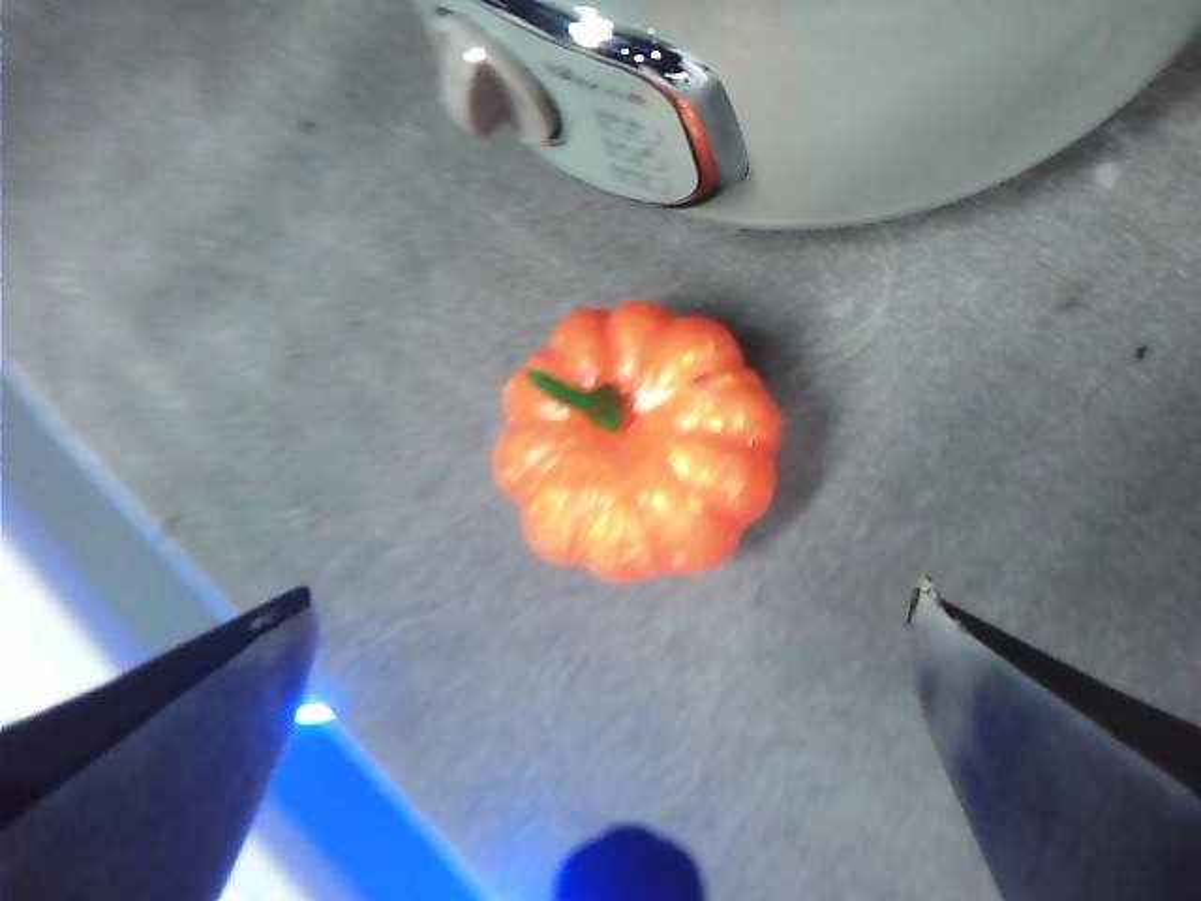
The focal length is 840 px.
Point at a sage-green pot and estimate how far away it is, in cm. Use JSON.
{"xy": [939, 96], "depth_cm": 18.7}
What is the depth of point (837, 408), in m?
0.269
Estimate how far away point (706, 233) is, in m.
0.287
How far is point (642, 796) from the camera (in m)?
0.264
